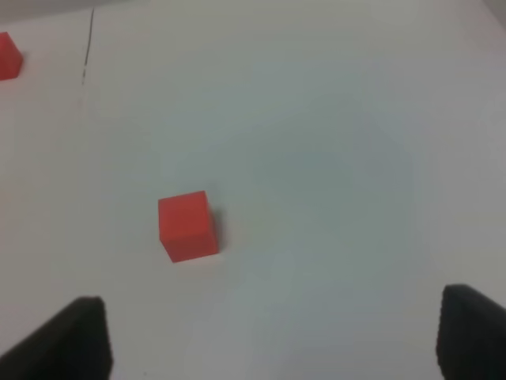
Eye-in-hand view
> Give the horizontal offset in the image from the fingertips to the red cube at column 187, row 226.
4.7 cm to the left or so.
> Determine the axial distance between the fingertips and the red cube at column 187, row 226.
The red cube at column 187, row 226 is 23.4 cm ahead.
